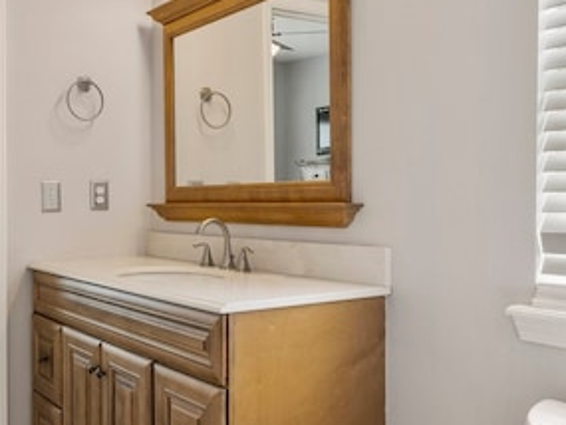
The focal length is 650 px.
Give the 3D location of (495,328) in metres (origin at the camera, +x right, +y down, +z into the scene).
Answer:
(0.46, 0.26, 1.58)

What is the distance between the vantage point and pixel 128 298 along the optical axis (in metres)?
1.77

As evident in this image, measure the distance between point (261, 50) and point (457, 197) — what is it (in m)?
0.87

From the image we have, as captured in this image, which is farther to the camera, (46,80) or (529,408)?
(46,80)

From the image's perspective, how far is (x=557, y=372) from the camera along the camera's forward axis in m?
1.47

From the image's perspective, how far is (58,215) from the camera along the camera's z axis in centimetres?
241

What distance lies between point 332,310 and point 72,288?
891 mm

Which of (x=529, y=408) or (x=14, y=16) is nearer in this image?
(x=529, y=408)

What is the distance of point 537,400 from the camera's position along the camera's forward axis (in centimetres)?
150

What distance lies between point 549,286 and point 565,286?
3 cm

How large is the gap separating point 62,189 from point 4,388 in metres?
0.78

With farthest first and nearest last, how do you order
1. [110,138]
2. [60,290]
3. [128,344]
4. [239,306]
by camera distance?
1. [110,138]
2. [60,290]
3. [128,344]
4. [239,306]

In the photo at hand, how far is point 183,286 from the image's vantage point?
178 cm

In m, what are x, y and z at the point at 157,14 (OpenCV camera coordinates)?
(-0.50, -0.78, 2.52)

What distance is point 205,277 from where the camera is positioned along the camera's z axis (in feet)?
6.77

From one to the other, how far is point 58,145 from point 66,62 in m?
0.33

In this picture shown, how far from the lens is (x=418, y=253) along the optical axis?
5.66 feet

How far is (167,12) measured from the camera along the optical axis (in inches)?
97.8

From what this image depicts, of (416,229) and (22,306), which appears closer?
(416,229)

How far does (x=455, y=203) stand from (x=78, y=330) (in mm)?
1196

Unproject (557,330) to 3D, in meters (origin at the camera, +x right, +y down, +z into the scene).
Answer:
(0.54, 0.24, 1.45)

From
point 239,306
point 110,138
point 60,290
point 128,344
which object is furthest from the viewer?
point 110,138

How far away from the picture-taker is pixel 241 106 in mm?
2272
